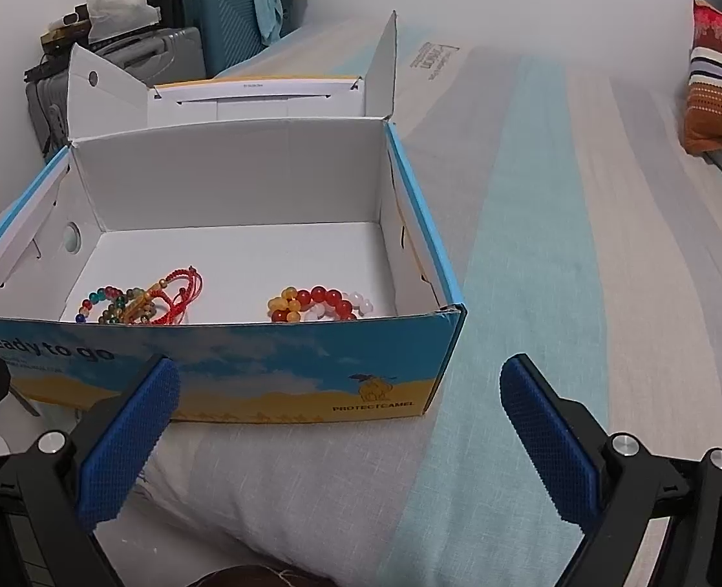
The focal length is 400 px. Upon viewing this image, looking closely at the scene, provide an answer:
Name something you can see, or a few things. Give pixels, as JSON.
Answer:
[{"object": "red-and-yellow bead bracelets", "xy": [315, 305]}]

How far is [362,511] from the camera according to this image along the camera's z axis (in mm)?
231

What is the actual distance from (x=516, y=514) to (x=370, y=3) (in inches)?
55.18

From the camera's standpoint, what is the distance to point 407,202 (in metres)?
0.275

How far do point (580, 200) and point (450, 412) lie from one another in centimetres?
38.4

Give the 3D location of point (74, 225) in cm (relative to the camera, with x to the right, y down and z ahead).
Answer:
(-30.0, -6.3, 33.5)

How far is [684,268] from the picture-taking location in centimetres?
38.6

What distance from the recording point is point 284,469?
9.77 inches

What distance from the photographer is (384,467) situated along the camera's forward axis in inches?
9.86

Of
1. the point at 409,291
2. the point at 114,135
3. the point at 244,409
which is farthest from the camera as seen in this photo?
the point at 114,135

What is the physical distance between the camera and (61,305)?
311mm

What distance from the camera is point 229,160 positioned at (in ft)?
1.166

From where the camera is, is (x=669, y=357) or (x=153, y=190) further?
(x=153, y=190)

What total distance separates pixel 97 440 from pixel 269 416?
0.200m

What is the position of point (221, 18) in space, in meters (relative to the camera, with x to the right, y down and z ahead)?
(-0.382, -0.748, 0.855)

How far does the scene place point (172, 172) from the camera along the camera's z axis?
355 millimetres

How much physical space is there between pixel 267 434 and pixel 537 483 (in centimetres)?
19.2

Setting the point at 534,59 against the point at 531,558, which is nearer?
the point at 531,558
